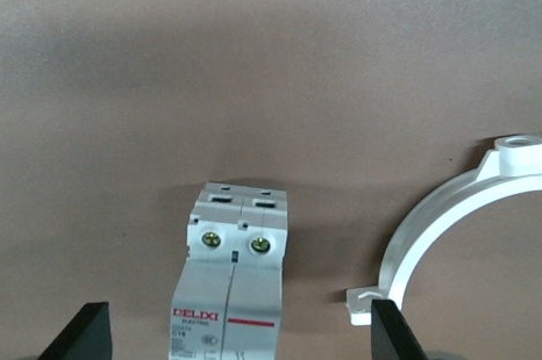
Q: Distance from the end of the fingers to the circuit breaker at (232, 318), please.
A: 17 mm.
